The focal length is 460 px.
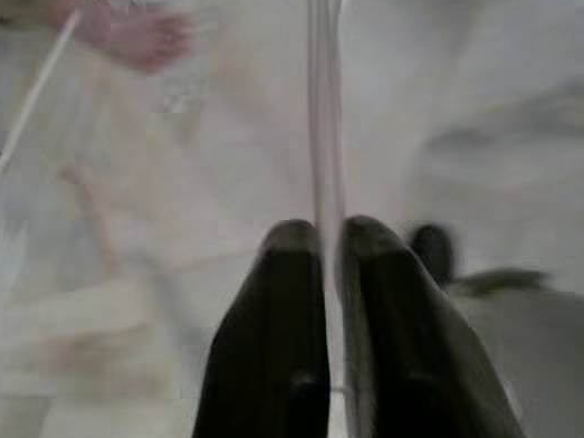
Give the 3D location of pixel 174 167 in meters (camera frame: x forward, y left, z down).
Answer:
(0.846, 0.218, -0.098)

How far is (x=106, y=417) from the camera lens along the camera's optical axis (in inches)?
34.24

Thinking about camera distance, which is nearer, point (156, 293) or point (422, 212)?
point (422, 212)

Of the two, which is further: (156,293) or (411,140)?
(156,293)

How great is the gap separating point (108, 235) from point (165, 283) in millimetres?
145

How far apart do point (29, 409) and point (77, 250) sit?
1.027 ft

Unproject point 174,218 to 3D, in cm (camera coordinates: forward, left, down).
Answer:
(84.7, 21.7, -0.2)

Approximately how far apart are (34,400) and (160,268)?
0.35 metres

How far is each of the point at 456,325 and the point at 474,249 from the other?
0.60 meters

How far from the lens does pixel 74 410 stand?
0.87 metres

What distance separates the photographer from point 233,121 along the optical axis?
0.80 metres

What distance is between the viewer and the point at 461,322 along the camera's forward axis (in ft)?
0.23

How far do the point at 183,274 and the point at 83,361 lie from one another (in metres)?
0.26

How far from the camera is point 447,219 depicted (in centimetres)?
62.5

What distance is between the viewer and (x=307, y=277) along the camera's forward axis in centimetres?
7.2

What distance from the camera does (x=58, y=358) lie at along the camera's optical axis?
87.2 cm

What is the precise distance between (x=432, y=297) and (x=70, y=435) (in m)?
1.00

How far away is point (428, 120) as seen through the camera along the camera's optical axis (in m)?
0.61

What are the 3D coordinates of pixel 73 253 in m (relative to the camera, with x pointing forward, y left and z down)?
(0.865, 0.415, 0.064)

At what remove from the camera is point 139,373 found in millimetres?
858
